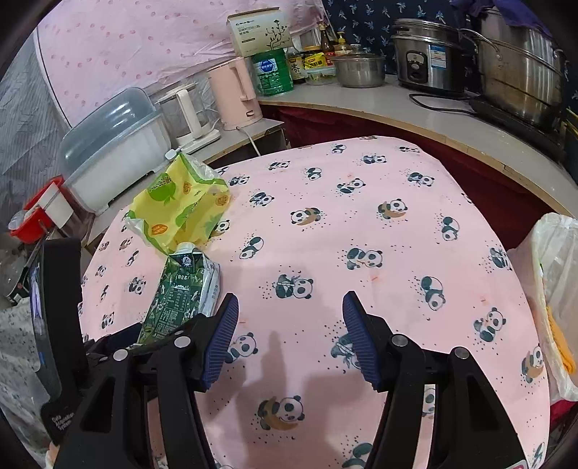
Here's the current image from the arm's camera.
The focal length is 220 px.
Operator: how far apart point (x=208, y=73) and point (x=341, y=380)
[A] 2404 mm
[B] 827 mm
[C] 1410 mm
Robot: [B] 827 mm
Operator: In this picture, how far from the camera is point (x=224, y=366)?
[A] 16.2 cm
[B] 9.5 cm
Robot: [A] 16.2 cm
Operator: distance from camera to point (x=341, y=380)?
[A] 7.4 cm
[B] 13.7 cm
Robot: [B] 13.7 cm
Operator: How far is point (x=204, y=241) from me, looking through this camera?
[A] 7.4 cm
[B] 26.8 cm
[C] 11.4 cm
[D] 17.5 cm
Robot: [B] 26.8 cm
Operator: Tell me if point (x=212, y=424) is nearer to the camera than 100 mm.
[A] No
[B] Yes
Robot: [A] No
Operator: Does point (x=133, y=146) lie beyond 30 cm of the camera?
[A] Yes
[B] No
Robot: [A] Yes
